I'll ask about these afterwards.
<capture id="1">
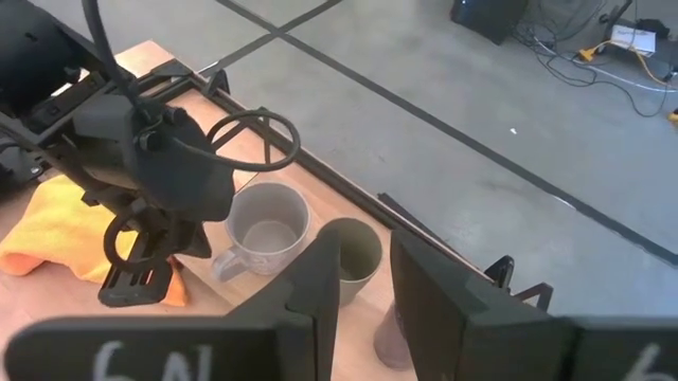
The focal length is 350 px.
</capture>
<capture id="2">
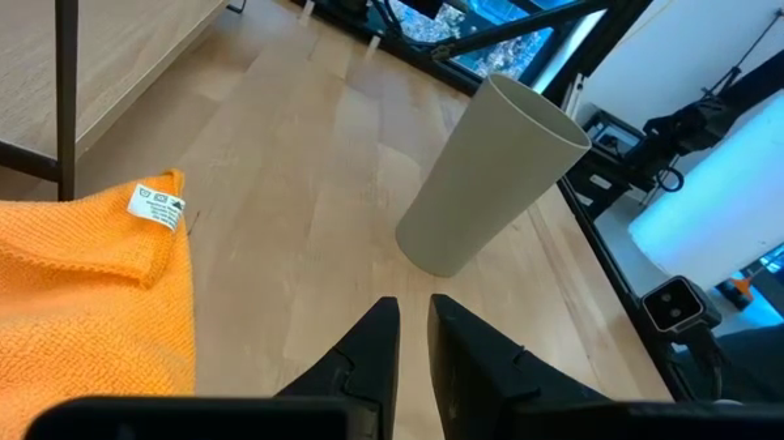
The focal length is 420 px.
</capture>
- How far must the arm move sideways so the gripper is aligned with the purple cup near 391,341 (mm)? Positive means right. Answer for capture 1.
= +51
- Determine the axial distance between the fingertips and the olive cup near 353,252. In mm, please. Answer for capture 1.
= 258
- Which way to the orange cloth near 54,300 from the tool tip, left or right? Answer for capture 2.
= left
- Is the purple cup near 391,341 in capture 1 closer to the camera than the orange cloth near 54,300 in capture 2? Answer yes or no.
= no
